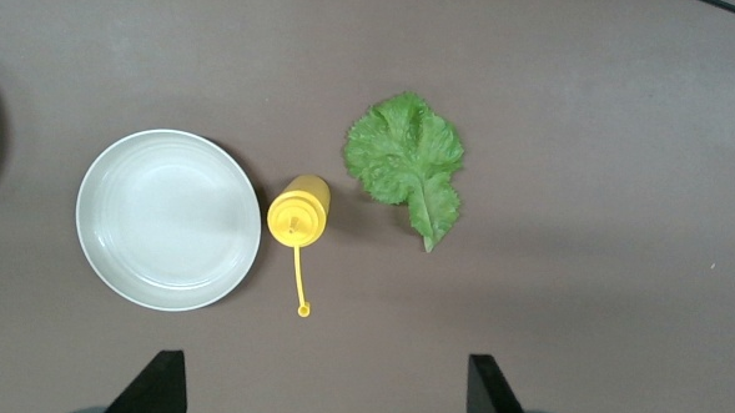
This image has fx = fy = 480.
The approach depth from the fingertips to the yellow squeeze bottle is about 22cm.
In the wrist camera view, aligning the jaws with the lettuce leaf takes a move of 6cm right and 6cm up.
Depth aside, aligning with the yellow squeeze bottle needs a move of 4cm left and 2cm up.
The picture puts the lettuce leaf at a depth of 51cm.
